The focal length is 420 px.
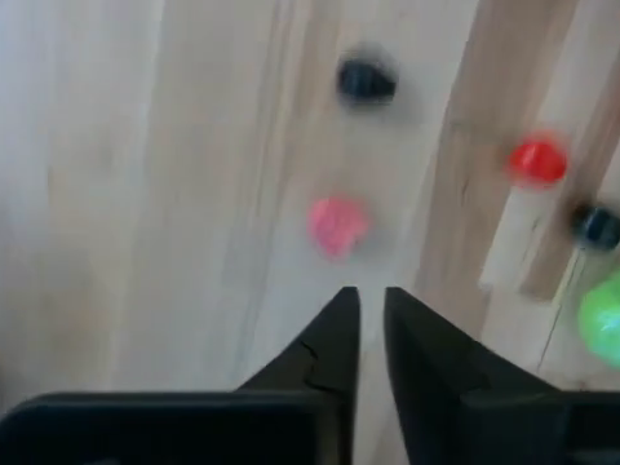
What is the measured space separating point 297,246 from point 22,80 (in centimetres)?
14.7

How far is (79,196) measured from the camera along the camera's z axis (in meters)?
0.213

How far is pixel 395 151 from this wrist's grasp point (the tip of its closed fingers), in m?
0.111

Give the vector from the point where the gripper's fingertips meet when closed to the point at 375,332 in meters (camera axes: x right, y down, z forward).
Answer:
(0.018, 0.034, 0.117)

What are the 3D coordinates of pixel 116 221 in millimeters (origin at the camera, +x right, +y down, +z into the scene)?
(-96, -5, 215)

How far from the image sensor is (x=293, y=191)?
0.207 m

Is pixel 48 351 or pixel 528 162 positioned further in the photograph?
pixel 48 351

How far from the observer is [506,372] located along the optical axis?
0.201 ft

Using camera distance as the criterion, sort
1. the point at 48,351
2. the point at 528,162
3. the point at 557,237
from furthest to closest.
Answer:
the point at 48,351 → the point at 557,237 → the point at 528,162

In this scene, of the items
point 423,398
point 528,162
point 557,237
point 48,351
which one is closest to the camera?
point 423,398

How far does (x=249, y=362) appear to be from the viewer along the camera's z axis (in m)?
0.233

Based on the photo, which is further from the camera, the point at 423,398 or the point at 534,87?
the point at 534,87

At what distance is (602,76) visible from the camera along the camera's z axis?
0.185 m

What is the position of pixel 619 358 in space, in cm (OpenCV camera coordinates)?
(15.3, 6.3, 19.4)

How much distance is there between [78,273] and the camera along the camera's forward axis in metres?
0.224

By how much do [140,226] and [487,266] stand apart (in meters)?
0.179

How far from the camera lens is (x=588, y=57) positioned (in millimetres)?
183

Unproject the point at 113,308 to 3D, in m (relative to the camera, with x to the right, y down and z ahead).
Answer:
(-0.104, 0.040, 0.228)

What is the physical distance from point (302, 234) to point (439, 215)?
6.9cm

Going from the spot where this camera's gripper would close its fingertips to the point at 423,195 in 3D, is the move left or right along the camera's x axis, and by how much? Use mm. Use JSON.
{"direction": "right", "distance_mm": 38}

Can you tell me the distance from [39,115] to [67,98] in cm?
1.6

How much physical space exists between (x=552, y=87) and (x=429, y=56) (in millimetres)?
60

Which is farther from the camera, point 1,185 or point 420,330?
point 1,185

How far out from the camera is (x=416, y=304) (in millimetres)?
94

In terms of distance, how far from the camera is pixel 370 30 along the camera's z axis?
186 mm

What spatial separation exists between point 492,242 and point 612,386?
120 mm

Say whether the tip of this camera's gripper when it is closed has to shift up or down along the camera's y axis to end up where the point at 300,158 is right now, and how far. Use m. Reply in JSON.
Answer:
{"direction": "up", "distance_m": 0.056}
